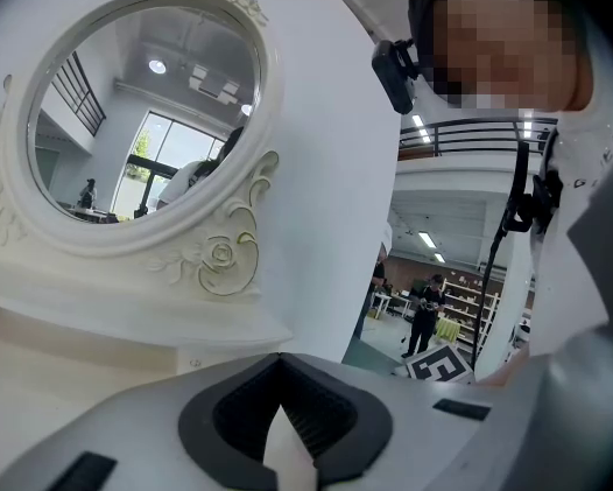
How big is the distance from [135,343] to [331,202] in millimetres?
546

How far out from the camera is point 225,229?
30.1 cm

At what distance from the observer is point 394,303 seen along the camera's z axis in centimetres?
596.8

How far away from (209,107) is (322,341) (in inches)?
29.85

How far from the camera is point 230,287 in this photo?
1.033ft

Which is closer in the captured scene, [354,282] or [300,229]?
[300,229]

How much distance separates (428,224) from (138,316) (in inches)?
196.65

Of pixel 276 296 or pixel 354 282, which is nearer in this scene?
pixel 276 296

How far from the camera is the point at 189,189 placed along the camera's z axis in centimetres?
25.5

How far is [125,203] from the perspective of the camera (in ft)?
0.670

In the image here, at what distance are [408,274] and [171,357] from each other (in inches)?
286.71

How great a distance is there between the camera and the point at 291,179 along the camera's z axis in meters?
0.423

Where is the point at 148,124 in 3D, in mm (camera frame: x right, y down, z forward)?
(-280, -236, 218)

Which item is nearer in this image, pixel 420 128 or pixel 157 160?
pixel 157 160

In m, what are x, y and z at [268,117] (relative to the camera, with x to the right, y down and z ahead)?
(-0.070, -0.263, 0.315)

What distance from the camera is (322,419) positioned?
0.058m

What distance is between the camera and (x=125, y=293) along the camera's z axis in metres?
0.194

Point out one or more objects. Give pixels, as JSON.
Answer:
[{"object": "oval mirror", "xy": [143, 104]}]
